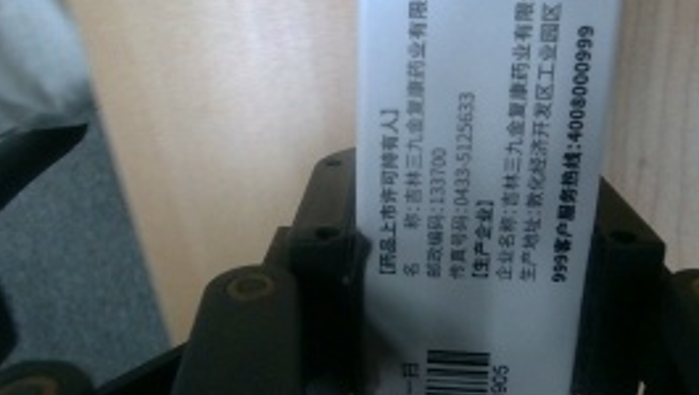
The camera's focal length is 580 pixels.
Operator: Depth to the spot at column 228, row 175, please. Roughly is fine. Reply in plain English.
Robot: The picture puts the spot at column 228, row 175 at a depth of 8 inches.
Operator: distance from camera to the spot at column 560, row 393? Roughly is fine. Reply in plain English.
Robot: The camera is separated from the spot at column 560, row 393 by 3 inches.
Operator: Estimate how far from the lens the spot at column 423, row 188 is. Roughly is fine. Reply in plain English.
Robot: Looking through the camera, the spot at column 423, row 188 is about 3 inches away.
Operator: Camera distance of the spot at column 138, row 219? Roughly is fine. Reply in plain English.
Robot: From the viewpoint of this photo, the spot at column 138, row 219 is 9 inches away.
